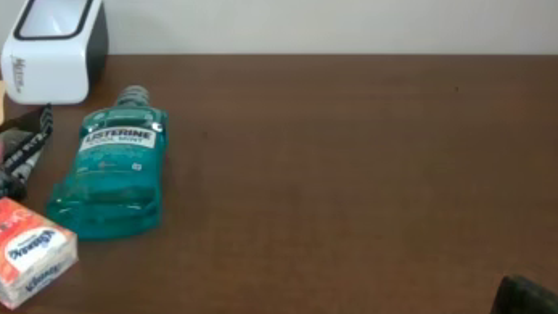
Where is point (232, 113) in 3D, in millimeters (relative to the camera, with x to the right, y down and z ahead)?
(-46, -43, 506)

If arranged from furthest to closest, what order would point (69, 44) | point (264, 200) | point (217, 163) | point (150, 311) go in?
1. point (69, 44)
2. point (217, 163)
3. point (264, 200)
4. point (150, 311)

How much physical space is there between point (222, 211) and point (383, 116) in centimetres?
19.5

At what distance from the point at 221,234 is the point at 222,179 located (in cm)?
6.5

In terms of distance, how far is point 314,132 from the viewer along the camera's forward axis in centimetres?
47.6

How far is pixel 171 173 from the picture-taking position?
0.423 meters

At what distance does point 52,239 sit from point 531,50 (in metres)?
0.558

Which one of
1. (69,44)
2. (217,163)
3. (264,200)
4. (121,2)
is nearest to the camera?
(264,200)

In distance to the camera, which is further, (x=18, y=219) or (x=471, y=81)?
(x=471, y=81)

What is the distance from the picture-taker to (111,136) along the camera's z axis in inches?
15.65

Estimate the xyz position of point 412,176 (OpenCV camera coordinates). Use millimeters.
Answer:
(102, 14, 420)

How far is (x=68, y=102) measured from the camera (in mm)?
517

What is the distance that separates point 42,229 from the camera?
12.77 inches

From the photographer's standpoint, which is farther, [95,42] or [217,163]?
[95,42]

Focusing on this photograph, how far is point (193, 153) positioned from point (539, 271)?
0.266 meters

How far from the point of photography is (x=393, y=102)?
20.58 inches

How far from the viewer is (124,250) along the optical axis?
350 mm

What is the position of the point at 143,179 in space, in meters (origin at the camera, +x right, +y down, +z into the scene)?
(-0.096, 0.016, 0.364)

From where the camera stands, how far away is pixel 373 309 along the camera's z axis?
313 mm

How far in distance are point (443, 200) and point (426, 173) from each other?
0.035 metres

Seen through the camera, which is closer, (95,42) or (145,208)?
(145,208)

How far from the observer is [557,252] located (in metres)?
0.352

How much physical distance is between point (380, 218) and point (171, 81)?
11.62 inches
